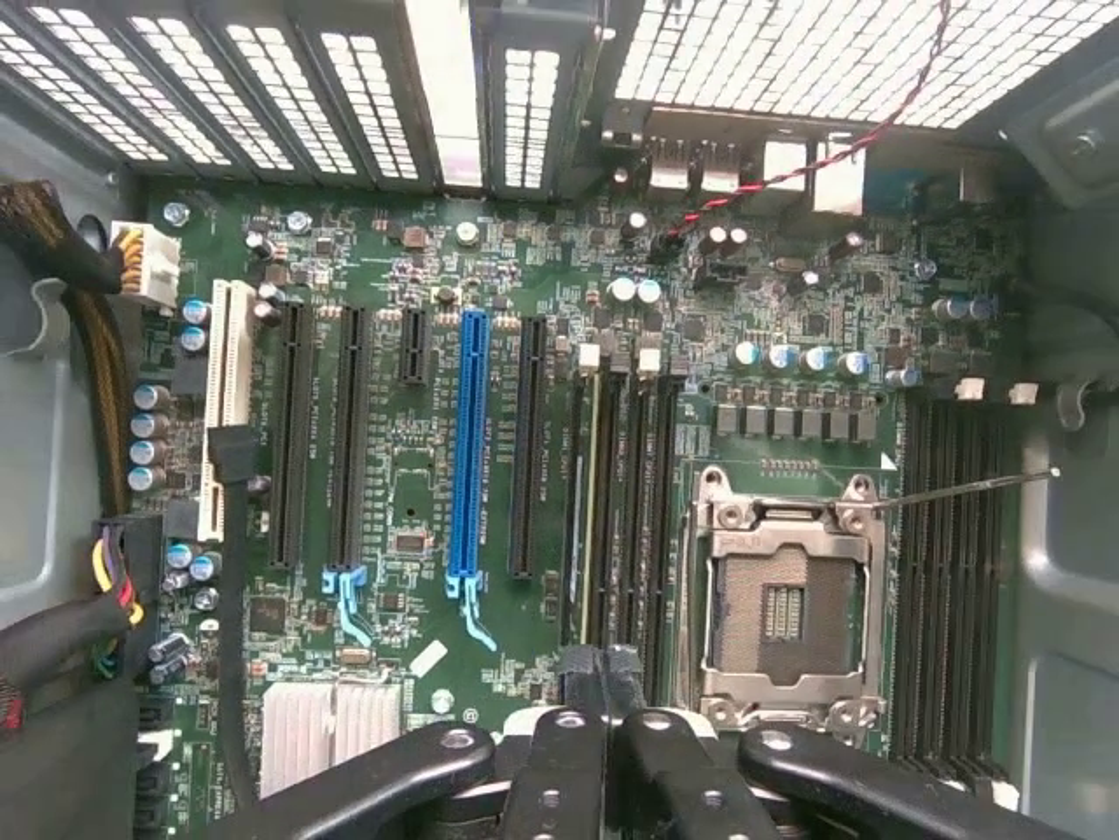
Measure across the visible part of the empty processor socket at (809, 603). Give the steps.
Actual span ≈ 6.7 cm
Opposite edges: (707, 602), (884, 605)
Span in pixels = √((884 - 707)² + (605 - 602)²) = 177 px
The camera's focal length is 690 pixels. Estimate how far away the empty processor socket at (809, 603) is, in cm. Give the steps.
Depth = focal length × actual span / span in pixels = 690 × 6.7 / 177 = 26.1 cm
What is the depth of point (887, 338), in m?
0.26
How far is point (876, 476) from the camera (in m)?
0.26
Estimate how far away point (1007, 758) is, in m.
0.25
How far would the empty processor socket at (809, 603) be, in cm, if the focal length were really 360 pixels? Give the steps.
Depth = focal length × actual span / span in pixels = 360 × 6.7 / 177 = 13.6 cm
